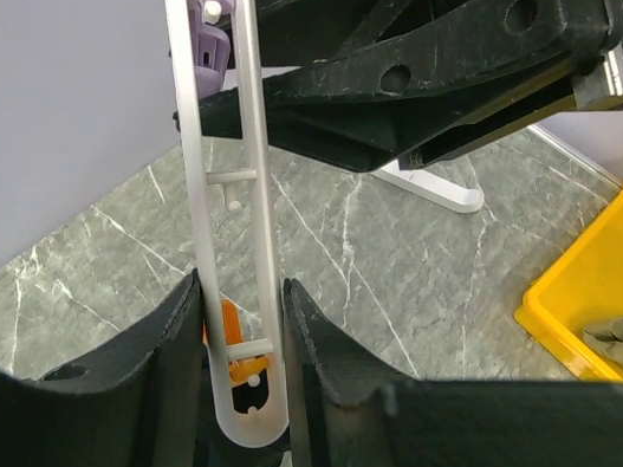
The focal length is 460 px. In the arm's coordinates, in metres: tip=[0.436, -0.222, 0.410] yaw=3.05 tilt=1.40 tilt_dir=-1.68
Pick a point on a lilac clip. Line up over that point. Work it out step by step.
Lilac clip: at (211, 43)
Where the gripper would land: (247, 287)
Gap right in the image ≈ -0.014 m
Gap up in the image ≈ 0.054 m
Image right, in the arm's axes = (cos(yaw), sin(yaw)) = (cos(3.05), sin(3.05)) = (-0.996, 0.091)
Image up, in the arm's axes = (-sin(yaw), cos(yaw)) = (-0.091, -0.996)
Move = gap right * image right + gap up * image up = -0.014 * (-0.996, 0.091) + 0.054 * (-0.091, -0.996) = (0.009, -0.055) m
Target = tip + move = (0.436, -0.222) + (0.009, -0.055) = (0.445, -0.277) m
Length of the move = sqrt(0.009^2 + (-0.055)^2) = 0.056 m
Lined up before the move (within 0.02 m)? 0.056 >= 0.02, so no
